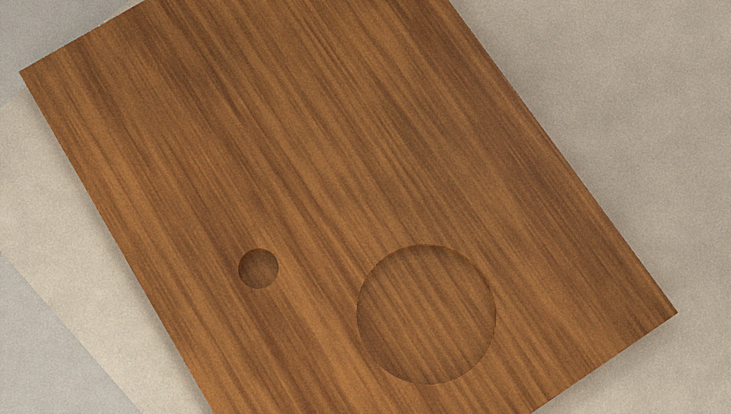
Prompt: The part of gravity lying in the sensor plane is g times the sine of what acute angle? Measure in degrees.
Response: 13 deg

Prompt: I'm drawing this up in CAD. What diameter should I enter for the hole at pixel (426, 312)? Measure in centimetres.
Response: 5 centimetres

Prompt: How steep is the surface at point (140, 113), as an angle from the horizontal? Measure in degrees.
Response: 0 deg

